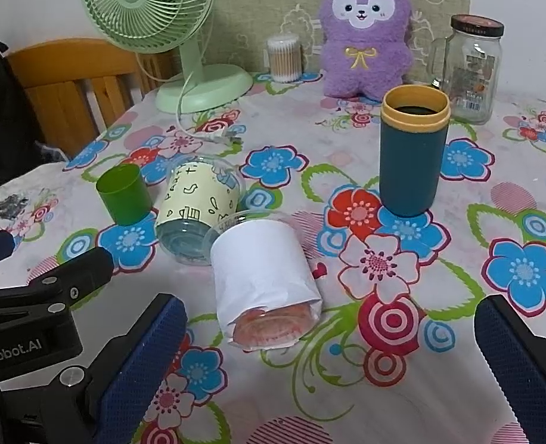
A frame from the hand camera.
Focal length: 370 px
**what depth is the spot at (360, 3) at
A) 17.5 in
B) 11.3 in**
A) 17.5 in

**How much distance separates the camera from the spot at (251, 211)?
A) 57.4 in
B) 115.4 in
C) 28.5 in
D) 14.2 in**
D) 14.2 in

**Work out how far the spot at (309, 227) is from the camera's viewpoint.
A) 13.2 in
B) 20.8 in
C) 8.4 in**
A) 13.2 in

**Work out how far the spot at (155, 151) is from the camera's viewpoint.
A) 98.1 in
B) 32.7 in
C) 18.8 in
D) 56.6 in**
C) 18.8 in

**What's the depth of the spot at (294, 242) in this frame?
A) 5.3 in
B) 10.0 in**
B) 10.0 in

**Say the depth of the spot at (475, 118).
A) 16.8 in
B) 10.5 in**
A) 16.8 in

